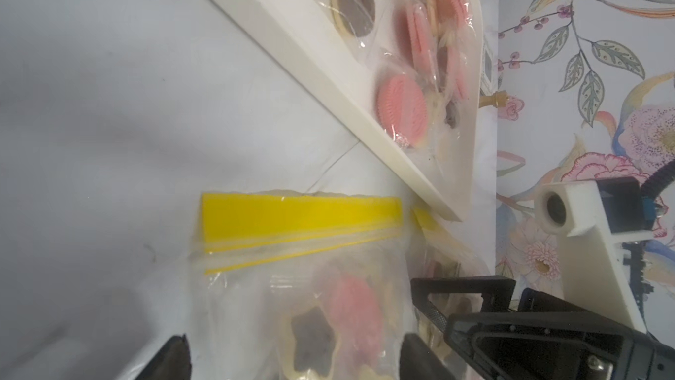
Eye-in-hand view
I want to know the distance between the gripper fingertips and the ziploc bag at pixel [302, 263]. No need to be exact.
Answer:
2 inches
